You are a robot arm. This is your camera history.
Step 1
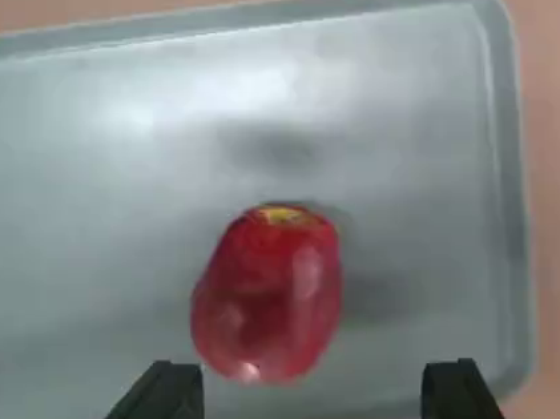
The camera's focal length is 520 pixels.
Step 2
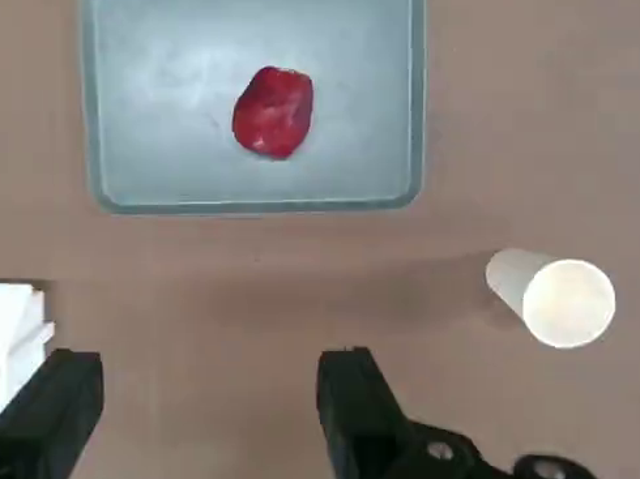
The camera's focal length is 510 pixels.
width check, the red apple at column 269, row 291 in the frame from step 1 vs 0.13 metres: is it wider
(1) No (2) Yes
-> 1
